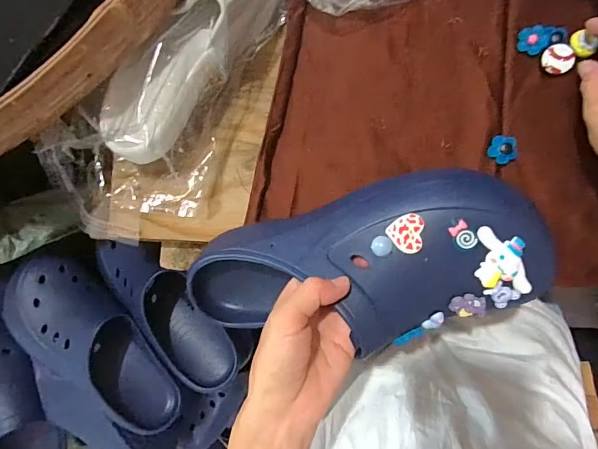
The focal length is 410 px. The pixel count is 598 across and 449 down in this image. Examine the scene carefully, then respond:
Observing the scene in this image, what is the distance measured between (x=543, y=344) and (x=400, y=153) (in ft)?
0.904

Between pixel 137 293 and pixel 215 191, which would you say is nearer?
pixel 215 191

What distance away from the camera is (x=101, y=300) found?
0.565m

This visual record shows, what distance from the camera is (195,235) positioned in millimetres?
407

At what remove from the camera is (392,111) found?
39.2 centimetres

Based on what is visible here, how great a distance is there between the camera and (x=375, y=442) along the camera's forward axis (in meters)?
0.373

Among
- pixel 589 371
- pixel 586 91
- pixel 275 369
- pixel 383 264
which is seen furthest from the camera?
pixel 589 371

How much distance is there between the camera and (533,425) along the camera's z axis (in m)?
0.401

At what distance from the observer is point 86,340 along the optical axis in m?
0.532

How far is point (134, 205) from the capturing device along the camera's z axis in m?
0.411

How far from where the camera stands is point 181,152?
417 mm

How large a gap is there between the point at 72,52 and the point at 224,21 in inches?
4.72

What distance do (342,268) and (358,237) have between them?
2.7 cm

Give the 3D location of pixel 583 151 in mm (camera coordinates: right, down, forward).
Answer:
(252, -64, 361)

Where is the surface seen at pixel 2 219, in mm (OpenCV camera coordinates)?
(-715, -13, 985)

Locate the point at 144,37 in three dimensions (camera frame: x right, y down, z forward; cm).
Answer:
(-13.2, -15.9, 34.8)

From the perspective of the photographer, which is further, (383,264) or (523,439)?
(523,439)

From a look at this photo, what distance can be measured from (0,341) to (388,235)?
601 mm

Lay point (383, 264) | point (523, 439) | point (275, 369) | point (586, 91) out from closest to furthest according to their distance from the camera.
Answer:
point (275, 369) < point (383, 264) < point (586, 91) < point (523, 439)

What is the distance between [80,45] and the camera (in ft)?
1.024

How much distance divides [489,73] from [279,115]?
200 mm

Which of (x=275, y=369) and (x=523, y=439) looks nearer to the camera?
(x=275, y=369)

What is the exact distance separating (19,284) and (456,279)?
0.556 metres
